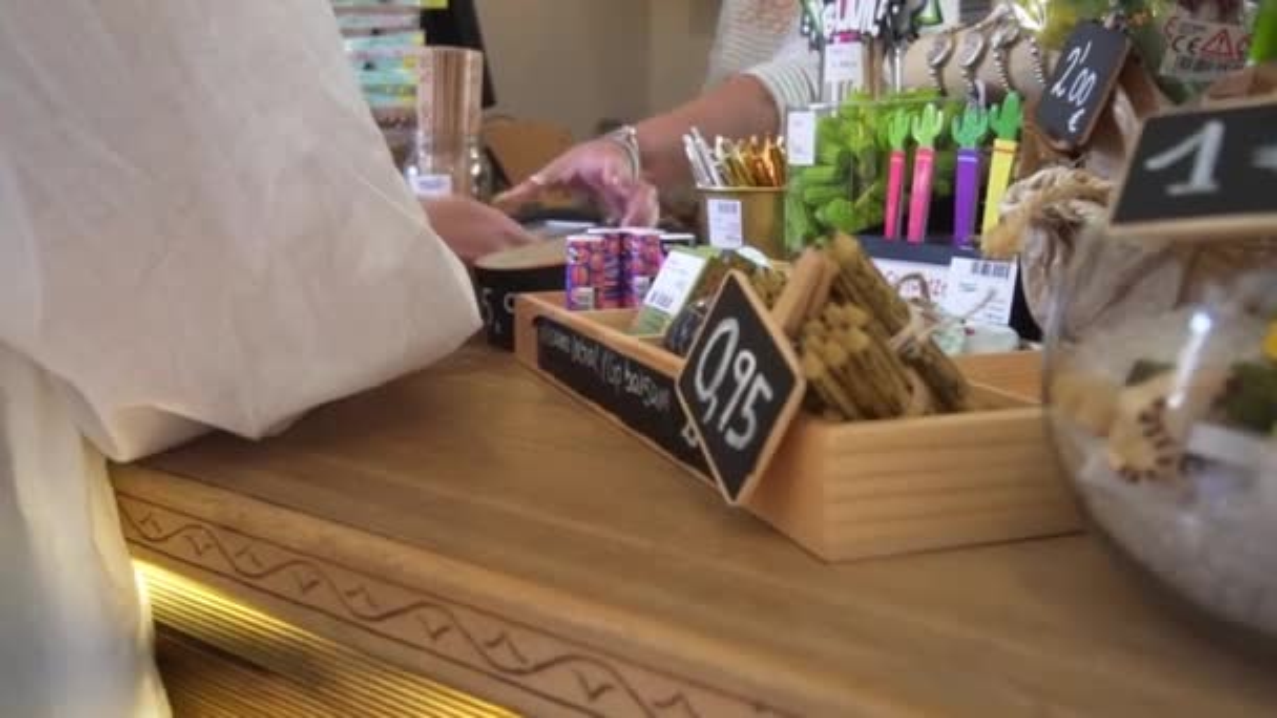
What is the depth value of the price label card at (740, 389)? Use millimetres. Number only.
910
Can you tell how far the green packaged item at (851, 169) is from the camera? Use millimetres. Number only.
1287
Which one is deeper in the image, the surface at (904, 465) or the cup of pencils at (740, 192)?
cup of pencils at (740, 192)
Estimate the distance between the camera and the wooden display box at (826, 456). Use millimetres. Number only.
874
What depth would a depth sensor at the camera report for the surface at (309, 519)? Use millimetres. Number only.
945
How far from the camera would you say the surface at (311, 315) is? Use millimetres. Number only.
990
